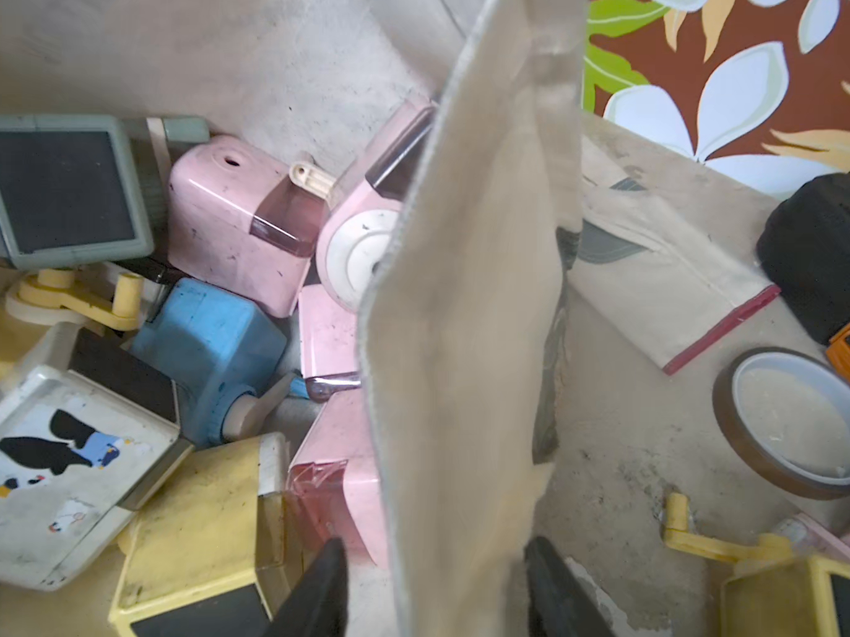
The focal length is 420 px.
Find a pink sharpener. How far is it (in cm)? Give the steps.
Position in the image: (246, 222)
Endpoints: (210, 283), (272, 158)
Size in the image = √((272 − 210)² + (283 − 158)²) = 140 px
Physical size ≈ 7.2 cm
Distance from the camera = focal length × physical size ÷ size in the image = 420 × 7.2 ÷ 140 = 21.6 cm
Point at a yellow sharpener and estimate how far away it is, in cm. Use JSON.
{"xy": [828, 629], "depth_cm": 14.2}
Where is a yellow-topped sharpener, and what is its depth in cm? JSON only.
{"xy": [212, 541], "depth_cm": 16.1}
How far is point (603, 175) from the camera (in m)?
0.389
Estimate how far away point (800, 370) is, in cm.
28.1
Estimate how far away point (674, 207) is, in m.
0.388
